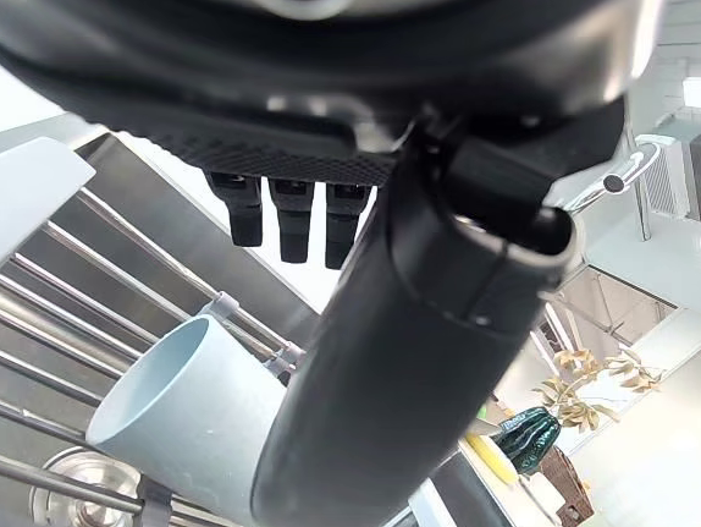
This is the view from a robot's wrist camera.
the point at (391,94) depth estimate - 54 millimetres
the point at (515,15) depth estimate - 47 millimetres
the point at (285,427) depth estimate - 89 millimetres
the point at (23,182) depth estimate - 171 millimetres
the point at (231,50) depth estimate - 51 millimetres
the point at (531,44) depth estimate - 48 millimetres
